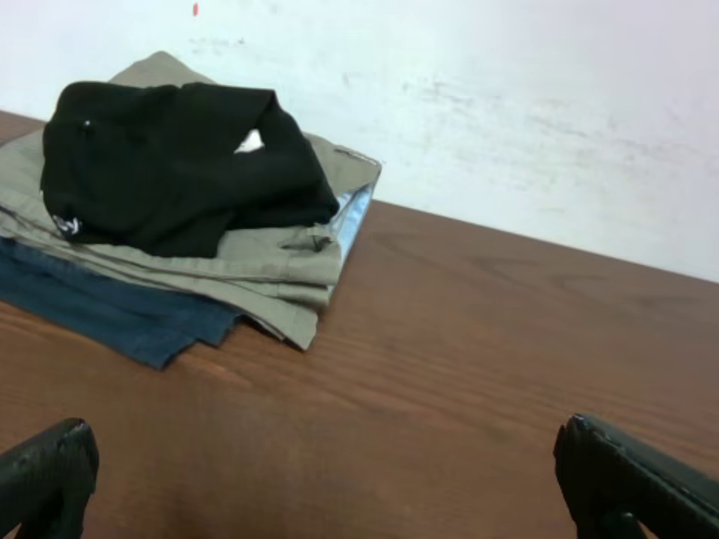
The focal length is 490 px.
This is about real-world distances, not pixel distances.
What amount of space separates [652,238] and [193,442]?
0.604 metres

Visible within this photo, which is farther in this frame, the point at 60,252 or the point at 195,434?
the point at 60,252

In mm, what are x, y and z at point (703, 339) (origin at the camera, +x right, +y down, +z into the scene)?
(360, 73, 530)

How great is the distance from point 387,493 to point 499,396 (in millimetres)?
134

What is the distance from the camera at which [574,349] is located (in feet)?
1.475

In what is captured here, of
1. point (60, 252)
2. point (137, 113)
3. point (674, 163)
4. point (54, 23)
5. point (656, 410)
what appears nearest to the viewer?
point (60, 252)

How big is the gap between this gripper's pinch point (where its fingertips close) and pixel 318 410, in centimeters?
22.5

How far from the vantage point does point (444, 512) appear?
27.5 cm

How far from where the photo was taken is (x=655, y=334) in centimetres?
51.0

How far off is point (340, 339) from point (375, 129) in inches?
11.46

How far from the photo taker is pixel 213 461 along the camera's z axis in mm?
261

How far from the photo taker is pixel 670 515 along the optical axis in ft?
0.226

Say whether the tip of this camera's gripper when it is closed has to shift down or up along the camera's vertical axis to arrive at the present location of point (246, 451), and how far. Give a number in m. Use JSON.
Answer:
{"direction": "down", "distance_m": 0.070}

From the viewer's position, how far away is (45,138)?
0.320 m

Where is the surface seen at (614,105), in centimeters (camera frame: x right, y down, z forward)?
(27.9, -18.0, 55.0)

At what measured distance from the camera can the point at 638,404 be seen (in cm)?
40.8

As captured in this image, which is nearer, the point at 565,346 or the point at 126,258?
the point at 126,258

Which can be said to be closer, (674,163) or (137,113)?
(137,113)

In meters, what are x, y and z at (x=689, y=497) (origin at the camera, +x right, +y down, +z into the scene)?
(0.044, 0.031, 0.068)

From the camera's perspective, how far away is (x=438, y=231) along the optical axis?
1.914ft

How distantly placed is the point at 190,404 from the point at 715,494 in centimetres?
27.1

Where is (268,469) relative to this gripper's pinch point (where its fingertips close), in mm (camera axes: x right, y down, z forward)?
(-44, 77, 172)

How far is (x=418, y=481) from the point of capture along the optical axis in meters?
0.288

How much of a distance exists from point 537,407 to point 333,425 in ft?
0.533

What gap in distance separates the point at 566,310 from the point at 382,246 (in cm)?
19.8

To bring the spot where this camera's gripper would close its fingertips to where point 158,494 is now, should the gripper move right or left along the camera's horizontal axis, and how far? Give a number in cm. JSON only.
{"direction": "left", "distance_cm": 9.5}

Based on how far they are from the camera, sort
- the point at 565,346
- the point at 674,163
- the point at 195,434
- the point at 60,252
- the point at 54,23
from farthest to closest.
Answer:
the point at 674,163, the point at 54,23, the point at 565,346, the point at 60,252, the point at 195,434
